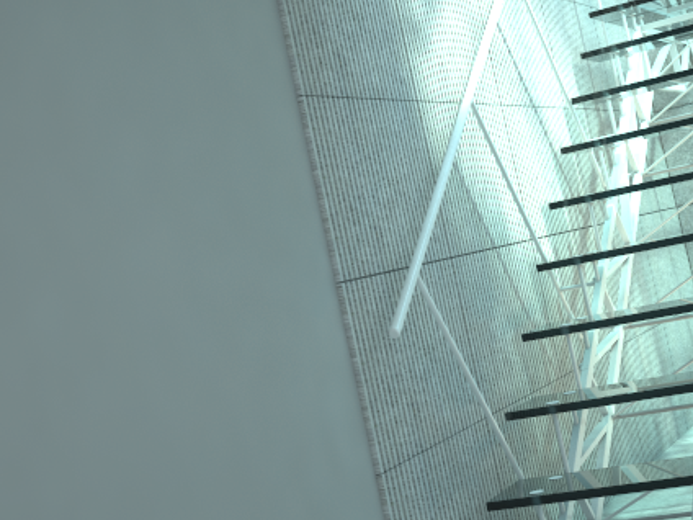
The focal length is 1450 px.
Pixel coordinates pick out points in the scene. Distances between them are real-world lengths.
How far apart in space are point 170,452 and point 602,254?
1.74m

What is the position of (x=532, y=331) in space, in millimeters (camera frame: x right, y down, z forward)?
(472, 179, 3718)

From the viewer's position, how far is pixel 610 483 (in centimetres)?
317

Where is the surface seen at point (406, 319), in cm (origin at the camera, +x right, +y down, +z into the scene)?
(14, 13, 332)

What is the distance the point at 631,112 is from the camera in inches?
188

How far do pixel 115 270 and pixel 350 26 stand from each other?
122 centimetres

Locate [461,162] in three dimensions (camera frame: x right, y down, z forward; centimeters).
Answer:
(31, -26, 384)

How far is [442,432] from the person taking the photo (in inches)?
133

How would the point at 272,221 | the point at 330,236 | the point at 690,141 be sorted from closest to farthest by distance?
the point at 272,221 → the point at 330,236 → the point at 690,141

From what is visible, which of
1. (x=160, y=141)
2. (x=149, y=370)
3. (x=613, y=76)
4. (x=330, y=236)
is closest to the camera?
(x=149, y=370)

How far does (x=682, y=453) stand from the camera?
495 centimetres

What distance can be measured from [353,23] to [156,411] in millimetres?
1315

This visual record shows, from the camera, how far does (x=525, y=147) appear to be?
4360mm

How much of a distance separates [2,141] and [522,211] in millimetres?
2025

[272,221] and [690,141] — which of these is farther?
[690,141]

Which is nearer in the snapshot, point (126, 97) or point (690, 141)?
point (126, 97)

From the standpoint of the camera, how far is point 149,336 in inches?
94.8

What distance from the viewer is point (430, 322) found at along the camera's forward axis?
3.44 m

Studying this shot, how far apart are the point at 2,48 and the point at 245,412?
821mm

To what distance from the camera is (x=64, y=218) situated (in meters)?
2.26

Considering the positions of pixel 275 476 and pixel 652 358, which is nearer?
pixel 275 476

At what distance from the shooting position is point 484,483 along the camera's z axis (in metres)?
3.55

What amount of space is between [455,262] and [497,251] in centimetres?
33
